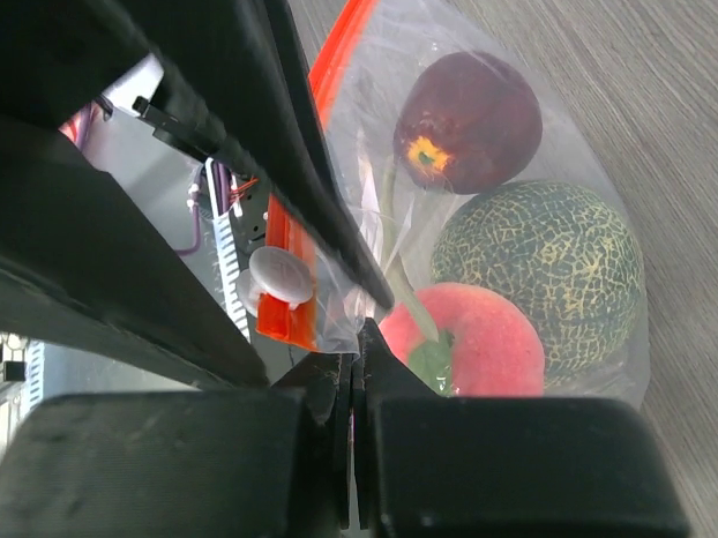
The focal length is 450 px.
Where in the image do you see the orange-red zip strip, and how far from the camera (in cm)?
(290, 322), 10.0 cm

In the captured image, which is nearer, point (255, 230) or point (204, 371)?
point (204, 371)

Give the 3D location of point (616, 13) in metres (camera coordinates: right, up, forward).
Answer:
(0.201, 0.200, 0.347)

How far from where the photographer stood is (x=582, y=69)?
0.350 metres

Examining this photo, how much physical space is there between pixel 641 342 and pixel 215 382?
0.944 feet

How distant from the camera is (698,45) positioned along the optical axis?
314 mm

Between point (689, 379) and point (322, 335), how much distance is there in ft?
0.889

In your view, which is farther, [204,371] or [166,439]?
[204,371]

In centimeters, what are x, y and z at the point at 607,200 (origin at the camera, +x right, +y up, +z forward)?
(17.7, 4.9, 31.8)

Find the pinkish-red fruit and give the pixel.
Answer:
(473, 345)

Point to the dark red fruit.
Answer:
[469, 120]

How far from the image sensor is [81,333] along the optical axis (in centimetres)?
7.7

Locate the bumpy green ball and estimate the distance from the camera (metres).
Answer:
[536,270], 0.220 metres

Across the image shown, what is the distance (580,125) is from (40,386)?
2.325ft

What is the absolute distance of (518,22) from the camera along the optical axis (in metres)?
0.388

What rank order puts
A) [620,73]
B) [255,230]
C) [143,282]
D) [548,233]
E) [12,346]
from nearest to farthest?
[143,282] → [548,233] → [620,73] → [255,230] → [12,346]

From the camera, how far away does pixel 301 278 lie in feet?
0.348

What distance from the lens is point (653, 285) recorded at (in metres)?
0.292

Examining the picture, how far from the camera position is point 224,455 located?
32 mm

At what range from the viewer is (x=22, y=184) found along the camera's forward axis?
0.071 m

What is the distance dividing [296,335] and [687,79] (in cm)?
35.5
